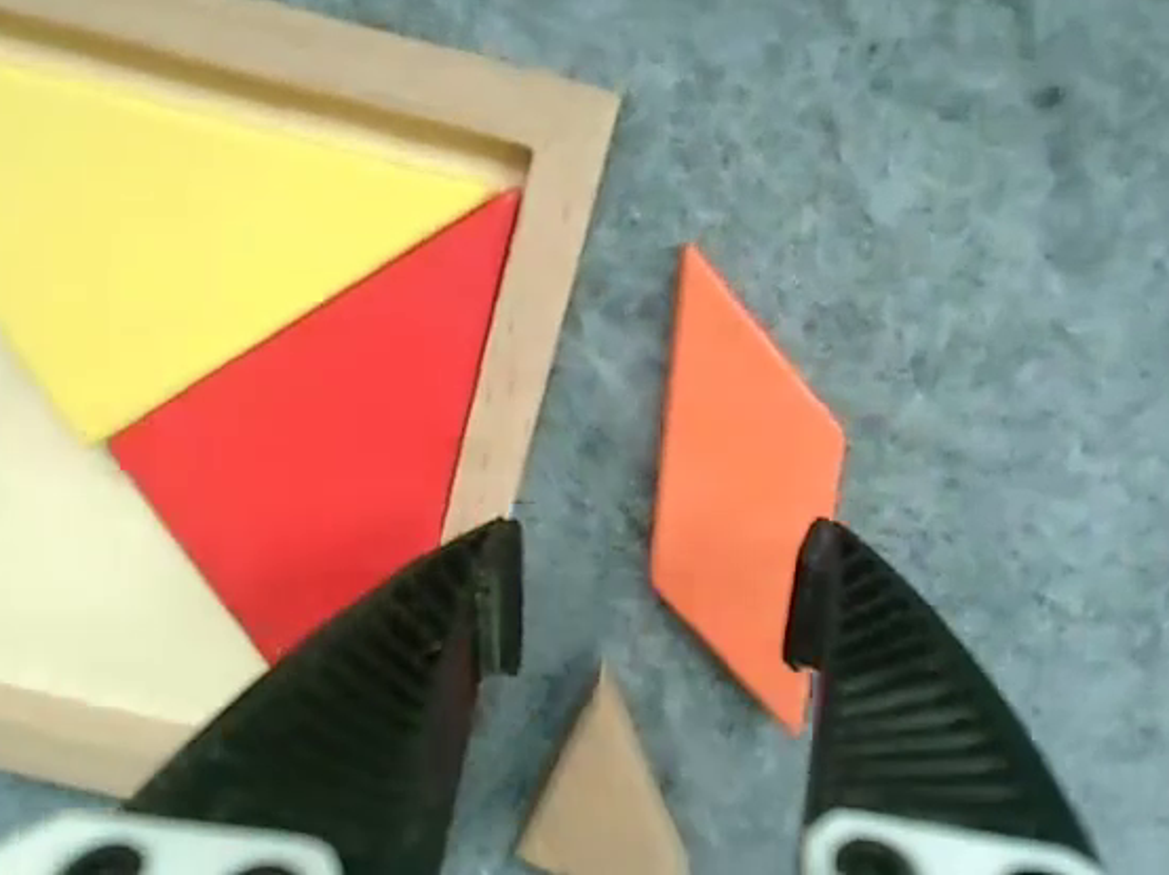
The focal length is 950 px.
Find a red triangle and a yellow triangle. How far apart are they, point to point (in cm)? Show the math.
Red triangle: pixel (298, 469), depth: about 13.4 cm
Yellow triangle: pixel (140, 232), depth: about 12.6 cm
Offset in the image plane: about 3.7 cm
Depth offset = 13.4 - 12.6 = 0.8 cm
Total distance = sqrt(offset in the image plane^2 + depth offset^2) = sqrt(3.7^2 + 0.8^2) = 3.8 cm
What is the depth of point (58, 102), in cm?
12.4
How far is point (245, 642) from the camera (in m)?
0.148
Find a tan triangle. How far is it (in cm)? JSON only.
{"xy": [598, 821], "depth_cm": 14.7}
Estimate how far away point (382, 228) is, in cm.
12.6
